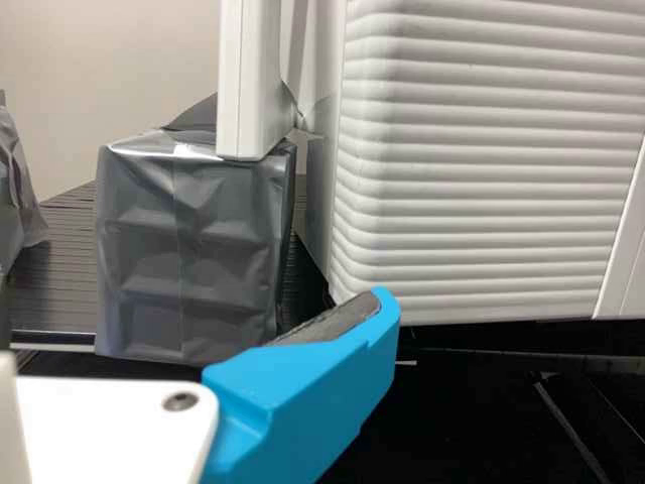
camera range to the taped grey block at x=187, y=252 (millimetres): 217
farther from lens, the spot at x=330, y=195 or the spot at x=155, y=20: spot at x=155, y=20
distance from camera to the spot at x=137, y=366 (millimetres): 263
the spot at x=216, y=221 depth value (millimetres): 210
